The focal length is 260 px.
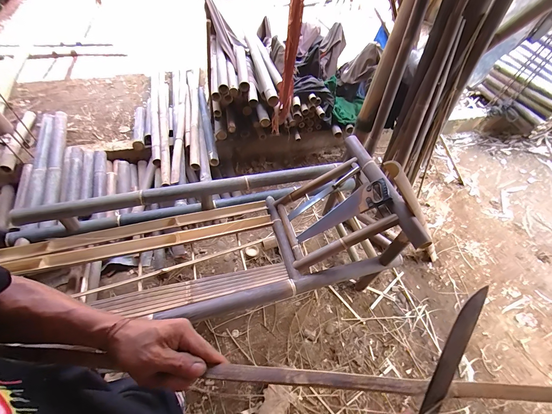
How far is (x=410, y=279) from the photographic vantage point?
60.33 inches

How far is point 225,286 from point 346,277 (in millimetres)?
549

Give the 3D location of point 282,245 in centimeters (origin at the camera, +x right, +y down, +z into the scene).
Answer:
(3.1, 18.2, 123.0)

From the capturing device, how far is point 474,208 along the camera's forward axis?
6.244 ft

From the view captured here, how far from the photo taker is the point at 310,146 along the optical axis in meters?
2.058

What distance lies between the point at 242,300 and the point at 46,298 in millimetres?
791

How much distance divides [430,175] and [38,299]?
2374mm

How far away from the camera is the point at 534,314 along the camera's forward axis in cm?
144.7

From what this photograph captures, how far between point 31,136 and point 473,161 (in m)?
3.255

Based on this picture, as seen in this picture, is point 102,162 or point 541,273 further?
point 541,273

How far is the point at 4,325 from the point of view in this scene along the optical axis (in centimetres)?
29.8

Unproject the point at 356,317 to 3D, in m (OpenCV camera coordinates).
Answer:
(0.422, 0.581, 1.356)

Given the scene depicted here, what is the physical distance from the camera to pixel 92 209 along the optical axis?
108.3 centimetres

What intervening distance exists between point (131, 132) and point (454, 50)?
1.910m

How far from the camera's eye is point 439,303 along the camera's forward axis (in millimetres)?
1448

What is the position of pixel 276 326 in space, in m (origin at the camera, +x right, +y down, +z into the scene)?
(0.005, 0.613, 1.316)

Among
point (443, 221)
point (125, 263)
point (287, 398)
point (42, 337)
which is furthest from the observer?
point (443, 221)

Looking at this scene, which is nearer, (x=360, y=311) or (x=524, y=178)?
(x=360, y=311)

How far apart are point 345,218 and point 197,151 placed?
964 millimetres

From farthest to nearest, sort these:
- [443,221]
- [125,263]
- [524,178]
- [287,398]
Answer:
[524,178] > [443,221] > [125,263] > [287,398]

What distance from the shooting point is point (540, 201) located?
199.3 cm

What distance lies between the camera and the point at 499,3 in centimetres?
114.1

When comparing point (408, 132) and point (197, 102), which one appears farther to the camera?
point (197, 102)
